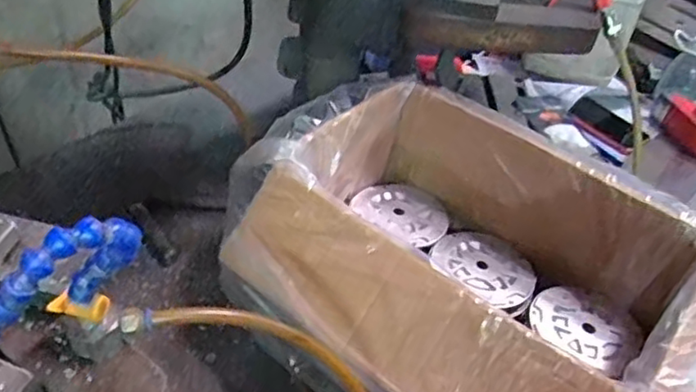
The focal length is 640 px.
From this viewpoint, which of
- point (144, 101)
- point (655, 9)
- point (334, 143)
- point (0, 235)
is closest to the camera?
point (0, 235)

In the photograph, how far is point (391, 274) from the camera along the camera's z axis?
637 mm

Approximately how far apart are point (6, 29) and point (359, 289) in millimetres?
854

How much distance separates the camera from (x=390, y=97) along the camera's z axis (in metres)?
0.85

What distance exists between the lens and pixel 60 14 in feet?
3.81

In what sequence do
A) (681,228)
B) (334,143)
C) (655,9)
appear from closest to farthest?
(681,228), (334,143), (655,9)

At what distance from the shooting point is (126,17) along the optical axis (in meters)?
1.30

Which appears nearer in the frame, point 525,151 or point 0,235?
point 0,235

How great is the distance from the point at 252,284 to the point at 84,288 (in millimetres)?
321

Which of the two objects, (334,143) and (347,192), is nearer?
(334,143)

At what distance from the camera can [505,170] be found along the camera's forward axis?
2.736ft

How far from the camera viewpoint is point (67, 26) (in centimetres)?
118.1

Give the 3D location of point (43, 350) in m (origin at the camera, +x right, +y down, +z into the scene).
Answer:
(-0.201, 0.102, 0.421)

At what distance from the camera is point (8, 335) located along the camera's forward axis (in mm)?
434

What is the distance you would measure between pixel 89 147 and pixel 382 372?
73.2 cm

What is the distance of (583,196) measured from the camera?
764mm

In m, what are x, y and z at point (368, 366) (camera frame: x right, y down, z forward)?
(0.019, 0.163, 0.613)

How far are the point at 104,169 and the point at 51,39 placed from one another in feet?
0.91

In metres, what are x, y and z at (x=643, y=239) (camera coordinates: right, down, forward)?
(0.340, 0.049, 0.735)

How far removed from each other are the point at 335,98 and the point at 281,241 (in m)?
0.21

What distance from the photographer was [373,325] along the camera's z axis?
24.76 inches

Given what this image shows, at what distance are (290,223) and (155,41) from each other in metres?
0.84

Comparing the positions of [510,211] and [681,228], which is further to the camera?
[510,211]
